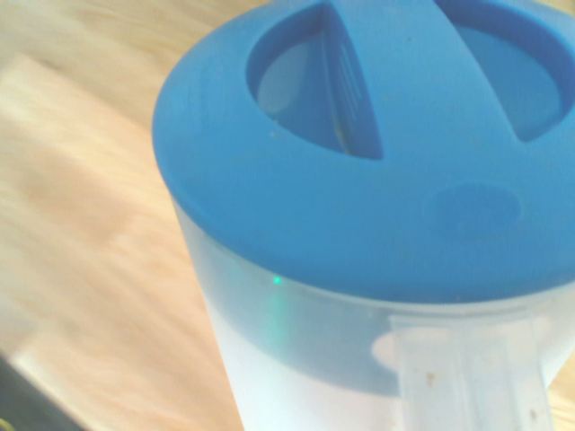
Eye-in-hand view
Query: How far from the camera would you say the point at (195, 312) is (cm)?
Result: Approximately 40.5 centimeters
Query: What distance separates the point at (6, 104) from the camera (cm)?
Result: Approximately 48.1 centimeters
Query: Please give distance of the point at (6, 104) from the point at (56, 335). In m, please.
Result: Approximately 0.212 meters
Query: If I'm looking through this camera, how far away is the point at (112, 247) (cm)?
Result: Approximately 42.7 centimeters
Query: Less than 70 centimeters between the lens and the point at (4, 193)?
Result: Yes
